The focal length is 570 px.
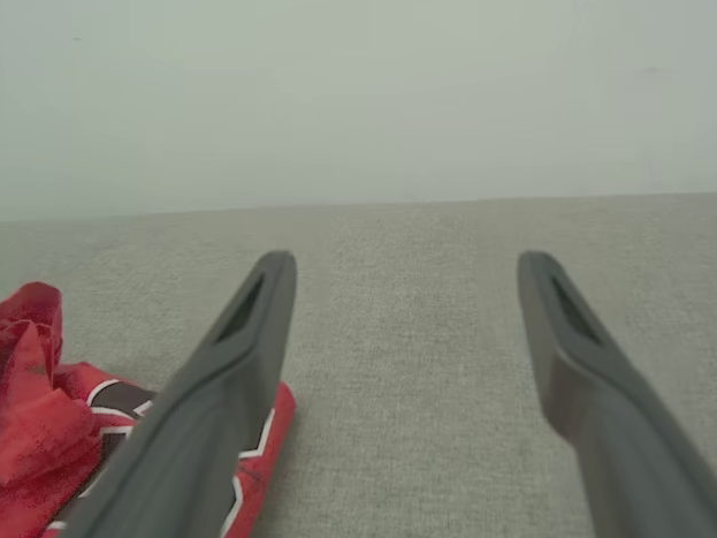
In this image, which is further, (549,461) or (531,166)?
(531,166)

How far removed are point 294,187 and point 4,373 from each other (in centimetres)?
49.9

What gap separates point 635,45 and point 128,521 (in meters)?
0.63

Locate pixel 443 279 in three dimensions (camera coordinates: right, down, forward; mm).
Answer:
(56, 6, 368)

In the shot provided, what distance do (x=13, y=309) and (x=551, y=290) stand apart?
0.26m

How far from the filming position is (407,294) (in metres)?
0.36

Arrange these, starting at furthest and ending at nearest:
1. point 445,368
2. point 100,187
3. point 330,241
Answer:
point 100,187 → point 330,241 → point 445,368

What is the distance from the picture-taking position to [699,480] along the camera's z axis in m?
0.06

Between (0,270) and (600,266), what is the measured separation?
0.48m

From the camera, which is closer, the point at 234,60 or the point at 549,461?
the point at 549,461

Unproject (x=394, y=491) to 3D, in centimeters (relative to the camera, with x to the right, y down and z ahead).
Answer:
(1.5, 9.3, 23.9)

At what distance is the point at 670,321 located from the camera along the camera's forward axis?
30.1cm

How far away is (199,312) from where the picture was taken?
1.235ft

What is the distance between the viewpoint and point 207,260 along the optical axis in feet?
1.45

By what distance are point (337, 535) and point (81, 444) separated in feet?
0.35

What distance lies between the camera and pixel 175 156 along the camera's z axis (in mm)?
726

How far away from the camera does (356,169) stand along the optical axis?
2.232 ft

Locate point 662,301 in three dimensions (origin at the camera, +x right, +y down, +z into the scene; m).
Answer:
(0.178, 0.019, 0.316)

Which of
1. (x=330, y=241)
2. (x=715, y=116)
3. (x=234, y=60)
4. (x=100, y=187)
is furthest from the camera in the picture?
(x=100, y=187)

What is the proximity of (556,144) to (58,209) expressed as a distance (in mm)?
680

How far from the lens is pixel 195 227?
0.52 metres

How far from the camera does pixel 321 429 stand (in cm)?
27.4

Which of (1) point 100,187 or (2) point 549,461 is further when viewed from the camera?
(1) point 100,187
